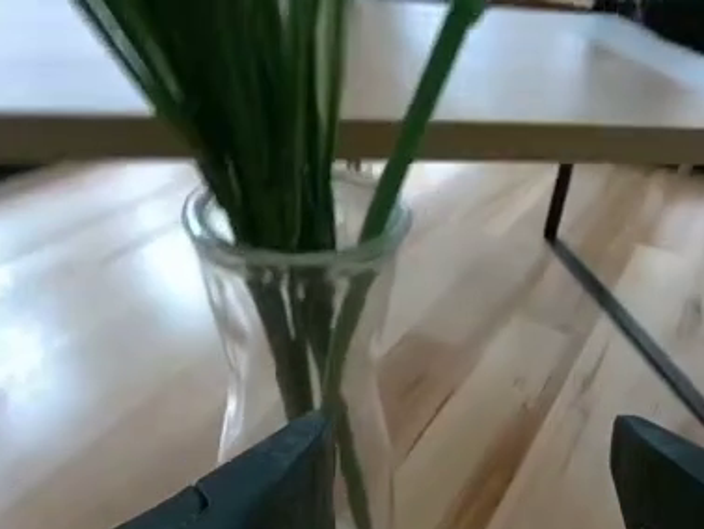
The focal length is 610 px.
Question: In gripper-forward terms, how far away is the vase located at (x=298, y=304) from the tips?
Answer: around 0.030 m

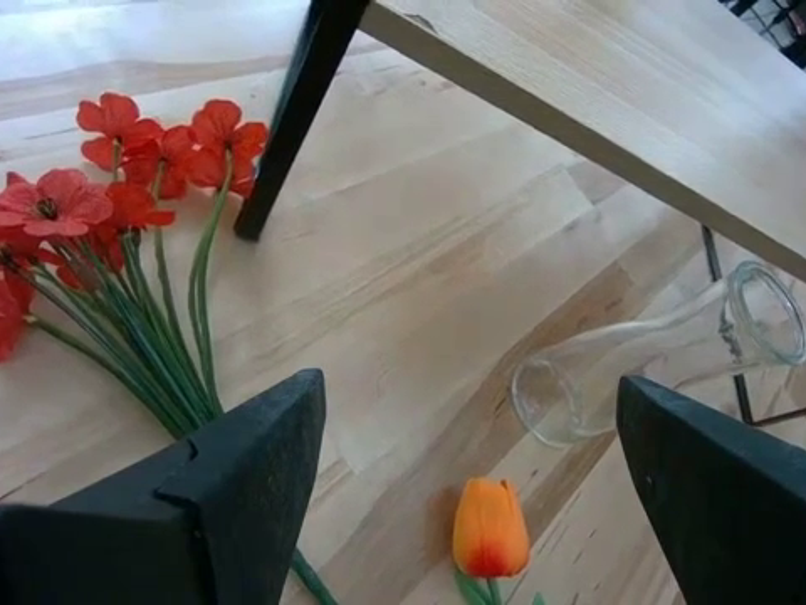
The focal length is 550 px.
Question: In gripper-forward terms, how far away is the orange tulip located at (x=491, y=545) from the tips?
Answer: around 0.098 m

